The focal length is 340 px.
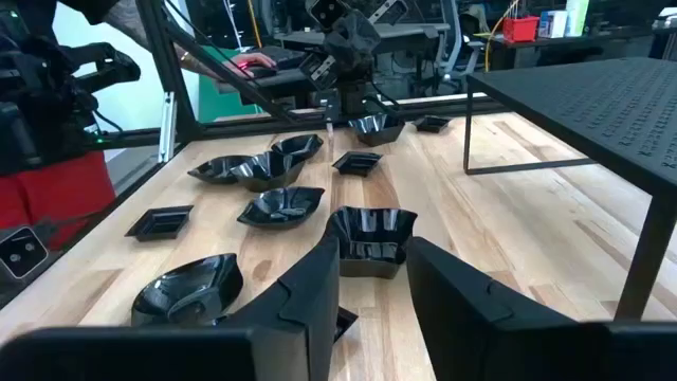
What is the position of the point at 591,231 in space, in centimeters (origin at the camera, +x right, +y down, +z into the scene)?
(25.3, 4.2, 34.9)

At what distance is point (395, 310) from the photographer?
0.28 meters

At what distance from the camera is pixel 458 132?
63.2cm

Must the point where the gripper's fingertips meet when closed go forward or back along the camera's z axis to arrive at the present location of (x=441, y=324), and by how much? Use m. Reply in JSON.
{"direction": "back", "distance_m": 0.032}

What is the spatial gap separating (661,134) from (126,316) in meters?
0.43

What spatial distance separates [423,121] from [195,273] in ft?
1.70

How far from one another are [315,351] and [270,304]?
0.51 inches

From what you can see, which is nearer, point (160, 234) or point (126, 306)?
point (126, 306)

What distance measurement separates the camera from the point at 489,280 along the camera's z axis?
0.241ft

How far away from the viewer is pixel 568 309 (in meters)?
0.27

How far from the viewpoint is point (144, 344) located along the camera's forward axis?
0.113 feet

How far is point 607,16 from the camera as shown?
2238 mm

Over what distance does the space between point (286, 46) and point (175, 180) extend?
955mm

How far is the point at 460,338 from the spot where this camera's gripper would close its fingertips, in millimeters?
44

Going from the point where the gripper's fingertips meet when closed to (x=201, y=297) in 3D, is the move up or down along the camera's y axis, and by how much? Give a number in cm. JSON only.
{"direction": "down", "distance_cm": 7.5}

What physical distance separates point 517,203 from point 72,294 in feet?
1.61

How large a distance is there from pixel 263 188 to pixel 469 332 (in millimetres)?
437

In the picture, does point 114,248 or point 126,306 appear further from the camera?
point 114,248

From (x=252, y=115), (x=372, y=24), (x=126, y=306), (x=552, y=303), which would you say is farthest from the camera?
(x=252, y=115)

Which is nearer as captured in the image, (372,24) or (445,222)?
(445,222)

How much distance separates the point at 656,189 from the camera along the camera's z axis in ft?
0.57

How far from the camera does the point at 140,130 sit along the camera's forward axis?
797 millimetres

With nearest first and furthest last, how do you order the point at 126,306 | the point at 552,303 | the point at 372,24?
the point at 552,303
the point at 126,306
the point at 372,24

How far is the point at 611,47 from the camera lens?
2220mm

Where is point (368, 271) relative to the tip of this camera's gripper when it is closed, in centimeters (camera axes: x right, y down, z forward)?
(1.1, 5.6, 20.5)

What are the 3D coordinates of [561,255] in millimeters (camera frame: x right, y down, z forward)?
(204, 62, 322)

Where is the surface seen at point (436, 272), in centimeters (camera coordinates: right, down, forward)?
(2.1, 1.9, 7.9)
